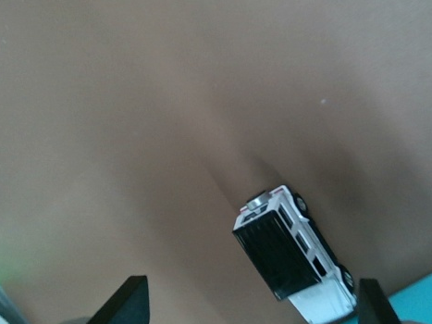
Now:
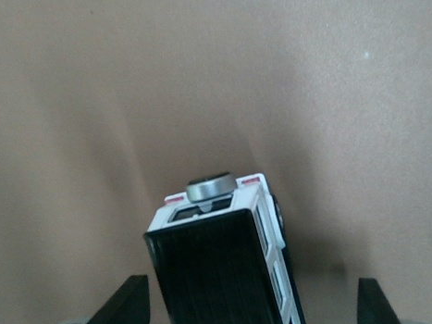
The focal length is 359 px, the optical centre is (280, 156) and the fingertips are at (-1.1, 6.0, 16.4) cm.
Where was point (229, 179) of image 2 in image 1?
[265, 194]
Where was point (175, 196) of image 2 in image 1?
[246, 206]
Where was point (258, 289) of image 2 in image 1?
[290, 246]
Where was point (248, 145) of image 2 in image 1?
[275, 169]
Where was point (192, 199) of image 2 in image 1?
[250, 209]
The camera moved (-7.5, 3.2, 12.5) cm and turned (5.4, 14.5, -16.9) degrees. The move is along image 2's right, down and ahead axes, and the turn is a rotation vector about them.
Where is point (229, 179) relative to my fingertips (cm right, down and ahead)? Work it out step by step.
Same point in image 1: (265, 194)
Lens distortion: small
Corrected for the turn = (265, 194) rotated by (-5.4, -14.5, 16.9) degrees = (155, 211)
Shift in x = 155 - 229 = -74 px
Pixels from centre = 155 - 280 = -125 px
Depth = (focal length · move right - pixels from centre · move ahead) / shift = (359 · (-7.5) - (-125) · 12.5) / (-74) = (-2692.5 - (-1562.5)) / (-74) = -1130 / (-74) = 15.3 cm
Right of the camera = (x - centre x) · depth / focal length = (229 - 280) · 15.3 / 359 = -2.2 cm
Down from the camera = (y - centre y) · depth / focal length = (179 - 156) · 15.3 / 359 = 1.0 cm
From the fingertips = (right, down, depth) - fingertips = (-2.2, 1.0, 15.3) - (-1.1, 6.0, 16.4) = (-1.1, -5.0, -1.1) cm
Would the fingertips close on that exact spot? no
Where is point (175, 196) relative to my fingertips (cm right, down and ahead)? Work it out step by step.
Same point in image 1: (246, 206)
Lens distortion: small
Corrected for the turn = (246, 206) rotated by (-5.4, -14.5, 16.9) degrees = (130, 218)
Shift in x = 130 - 175 = -45 px
Pixels from centre = 130 - 280 = -150 px
Depth = (focal length · move right - pixels from centre · move ahead) / shift = (359 · (-7.5) - (-150) · 12.5) / (-45) = (-2692.5 - (-1875)) / (-45) = -817.5 / (-45) = 18.2 cm
Right of the camera = (x - centre x) · depth / focal length = (175 - 280) · 18.2 / 359 = -5.3 cm
Down from the camera = (y - centre y) · depth / focal length = (196 - 156) · 18.2 / 359 = 2.0 cm
From the fingertips = (right, down, depth) - fingertips = (-5.3, 2.0, 18.2) - (-1.1, 6.0, 16.4) = (-4.2, -4.0, 1.8) cm
Would the fingertips close on that exact spot? no
